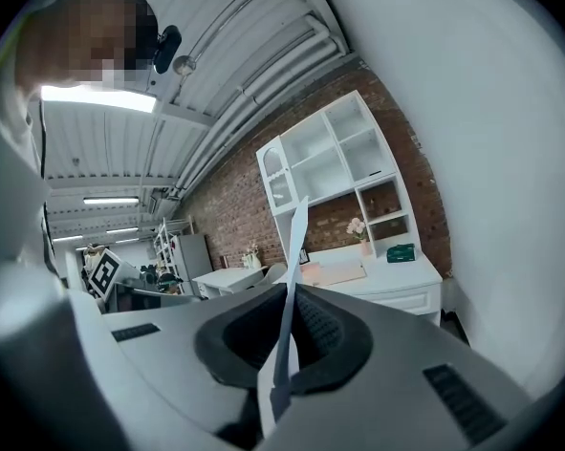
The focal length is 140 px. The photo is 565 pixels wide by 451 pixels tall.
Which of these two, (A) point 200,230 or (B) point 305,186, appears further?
(A) point 200,230

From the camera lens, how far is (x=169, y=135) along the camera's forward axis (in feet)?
5.525

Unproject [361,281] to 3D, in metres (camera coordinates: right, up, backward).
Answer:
(0.403, -0.293, -0.664)

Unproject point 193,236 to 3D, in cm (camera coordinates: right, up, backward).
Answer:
(-175.3, -23.5, -262.6)

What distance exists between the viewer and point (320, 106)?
1159 mm

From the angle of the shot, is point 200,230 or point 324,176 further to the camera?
point 200,230

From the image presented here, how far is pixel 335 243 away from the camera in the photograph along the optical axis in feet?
4.265

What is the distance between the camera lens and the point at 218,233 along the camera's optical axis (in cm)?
251.0

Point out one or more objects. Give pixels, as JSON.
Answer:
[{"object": "paper", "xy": [292, 261]}]

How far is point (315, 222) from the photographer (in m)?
1.385

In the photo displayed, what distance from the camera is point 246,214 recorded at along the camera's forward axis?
199.2 centimetres

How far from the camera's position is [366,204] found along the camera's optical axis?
1.086m

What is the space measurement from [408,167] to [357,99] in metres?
0.647

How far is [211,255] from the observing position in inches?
109.39

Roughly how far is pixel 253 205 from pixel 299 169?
2.974ft

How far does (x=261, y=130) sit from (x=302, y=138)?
77.6 centimetres

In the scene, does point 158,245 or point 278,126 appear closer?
point 278,126

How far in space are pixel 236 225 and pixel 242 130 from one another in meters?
1.373
